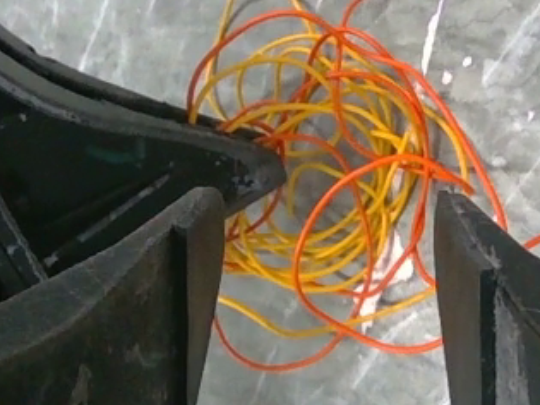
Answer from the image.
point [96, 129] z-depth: 21 cm
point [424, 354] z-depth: 24 cm
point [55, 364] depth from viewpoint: 7 cm
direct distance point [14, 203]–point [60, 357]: 14 cm
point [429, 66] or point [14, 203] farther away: point [429, 66]
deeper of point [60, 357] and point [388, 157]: point [388, 157]
